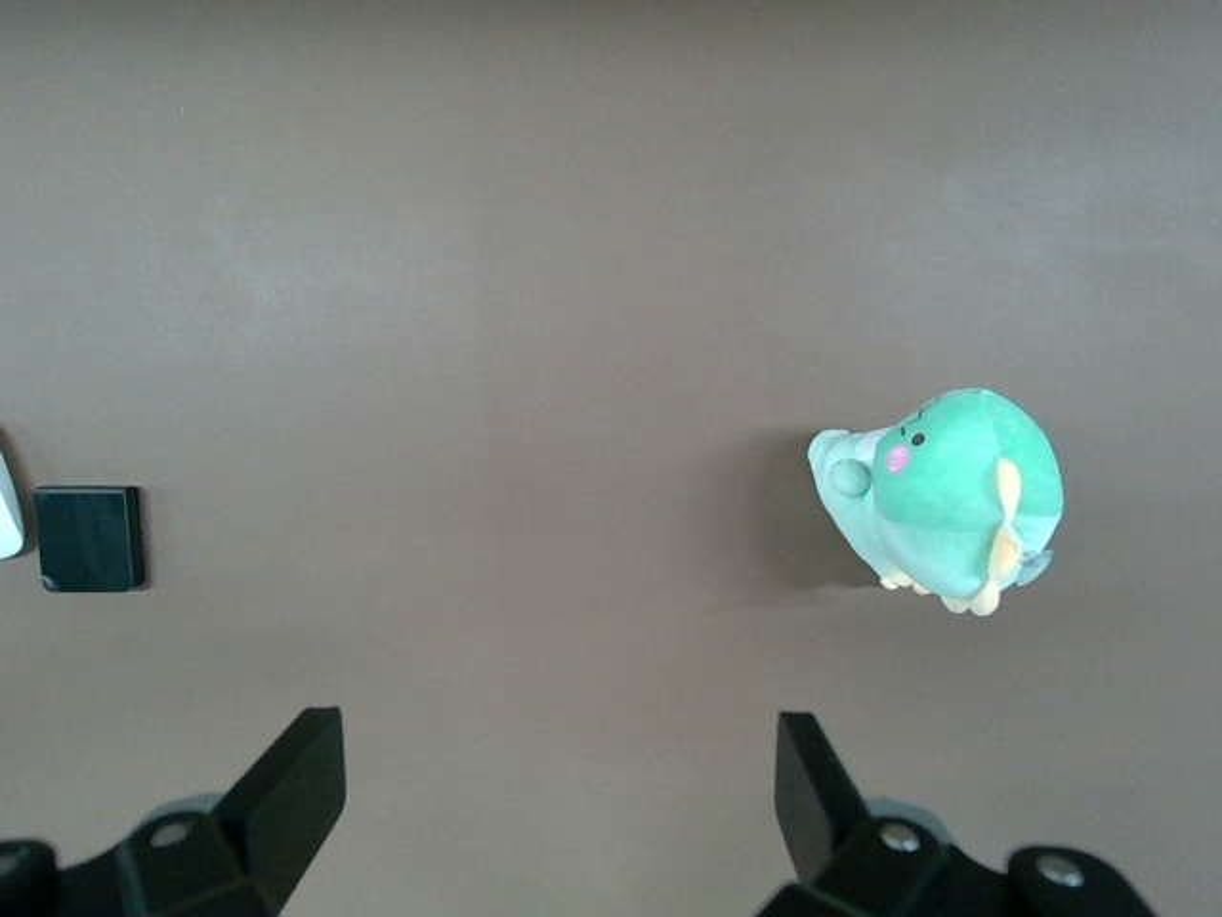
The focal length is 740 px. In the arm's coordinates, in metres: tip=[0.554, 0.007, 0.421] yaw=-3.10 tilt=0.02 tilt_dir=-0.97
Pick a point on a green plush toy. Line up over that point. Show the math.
Green plush toy: pixel (948, 497)
Spot straight below the gripper: (602, 482)
Offset right in the image ~ 0.198 m
Offset up in the image ~ 0.011 m, after correcting for the viewing angle (in raw pixels, the point is below the landing spot)
Image right, in the arm's axes = (cos(yaw), sin(yaw)) = (cos(-3.10), sin(-3.10)) = (-0.999, -0.042)
Image up, in the arm's axes = (-sin(yaw), cos(yaw)) = (0.042, -0.999)
Move = offset right * image right + offset up * image up = 0.198 * (-0.999, -0.042) + 0.011 * (0.042, -0.999) = (-0.197, -0.019) m
Target = tip + move = (0.554, 0.007) + (-0.197, -0.019) = (0.357, -0.012) m
Distance to move = sqrt((-0.197)**2 + (-0.019)**2) = 0.198 m
Lined up to begin with (within 0.02 m)? 0.198 >= 0.02, so no
